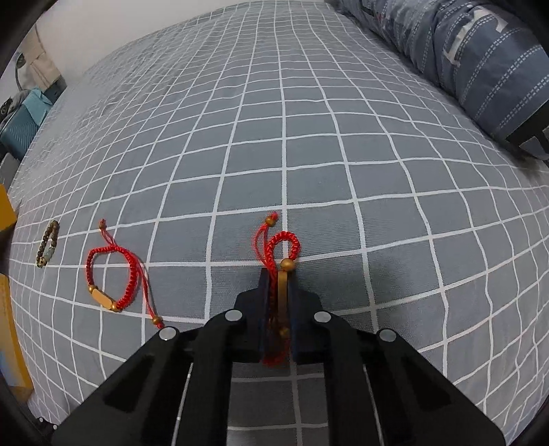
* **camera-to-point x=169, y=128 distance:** 21.3 centimetres
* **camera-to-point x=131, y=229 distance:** 14.5 centimetres
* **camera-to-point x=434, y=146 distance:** 16.1 centimetres
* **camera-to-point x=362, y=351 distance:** 6.3 centimetres
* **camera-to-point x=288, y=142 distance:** 17.6 centimetres
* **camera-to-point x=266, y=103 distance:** 21.4 centimetres
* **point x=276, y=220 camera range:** 13.9 centimetres
